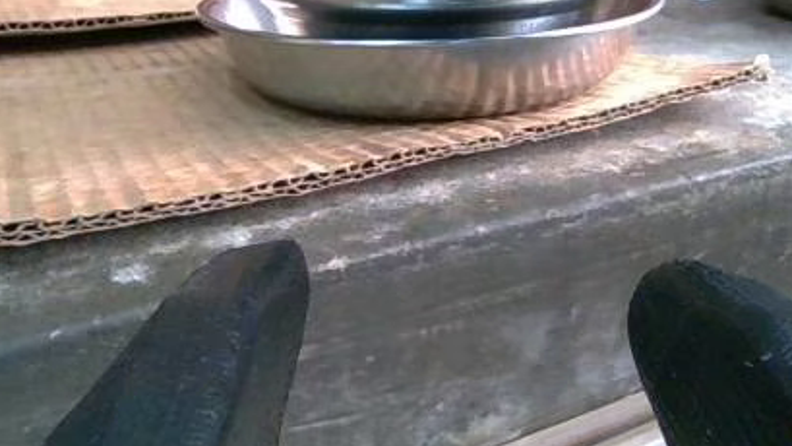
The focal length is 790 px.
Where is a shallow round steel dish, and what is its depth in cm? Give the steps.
Location: (316, 63)
Opposite edges: (229, 52), (624, 56)
Apparent span = √((624 - 229)² + (56 - 52)²) = 395 px
Real span ≈ 12.6 cm
Distance from the camera = focal length · real span / apparent span = 790 · 12.6 / 395 = 25.2 cm
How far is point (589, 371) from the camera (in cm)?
23.1
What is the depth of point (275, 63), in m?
0.24
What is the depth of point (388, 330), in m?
0.19
